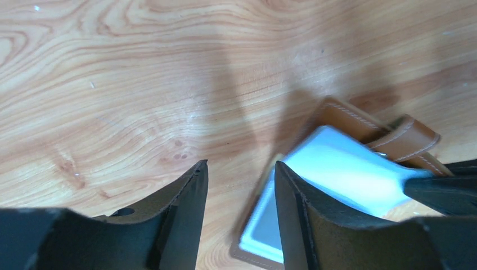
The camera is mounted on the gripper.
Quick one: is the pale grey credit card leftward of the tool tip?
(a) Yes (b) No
b
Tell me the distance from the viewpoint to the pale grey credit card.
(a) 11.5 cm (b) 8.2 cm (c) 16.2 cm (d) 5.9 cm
c
